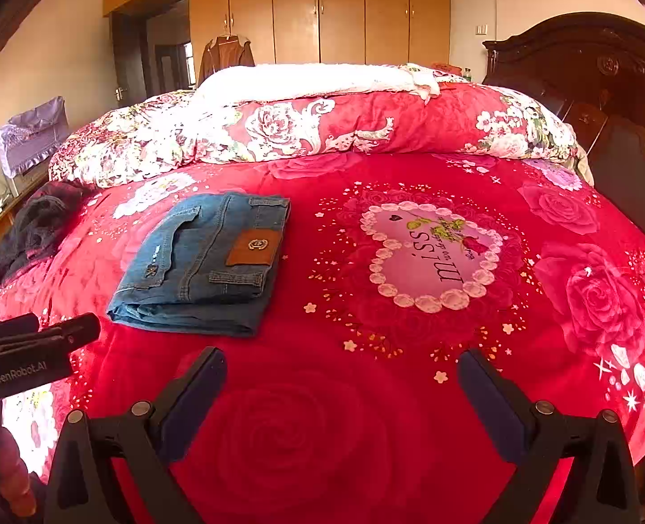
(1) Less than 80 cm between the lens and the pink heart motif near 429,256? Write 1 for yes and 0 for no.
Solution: 1
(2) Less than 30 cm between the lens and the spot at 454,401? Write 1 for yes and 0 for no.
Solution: 1
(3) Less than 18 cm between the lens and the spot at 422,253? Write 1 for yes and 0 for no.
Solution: 0
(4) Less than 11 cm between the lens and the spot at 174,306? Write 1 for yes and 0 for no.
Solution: 0
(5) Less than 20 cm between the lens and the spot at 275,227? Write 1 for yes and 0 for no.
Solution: 0
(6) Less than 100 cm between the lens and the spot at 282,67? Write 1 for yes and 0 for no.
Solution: 1
